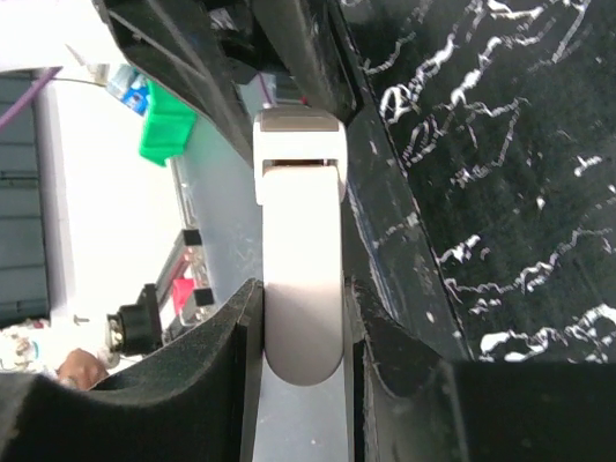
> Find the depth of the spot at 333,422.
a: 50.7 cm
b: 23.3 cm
a
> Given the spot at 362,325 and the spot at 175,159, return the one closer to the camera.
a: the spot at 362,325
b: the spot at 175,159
a
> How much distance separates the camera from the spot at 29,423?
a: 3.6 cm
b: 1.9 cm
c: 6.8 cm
a
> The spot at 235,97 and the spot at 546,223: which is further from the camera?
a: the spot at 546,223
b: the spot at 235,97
a
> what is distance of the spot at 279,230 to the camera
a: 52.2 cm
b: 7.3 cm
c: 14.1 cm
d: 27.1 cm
c
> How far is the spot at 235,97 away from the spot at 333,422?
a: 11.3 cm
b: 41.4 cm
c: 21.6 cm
b
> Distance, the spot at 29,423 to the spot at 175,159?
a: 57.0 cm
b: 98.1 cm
b
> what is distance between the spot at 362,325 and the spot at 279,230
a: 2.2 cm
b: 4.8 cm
b
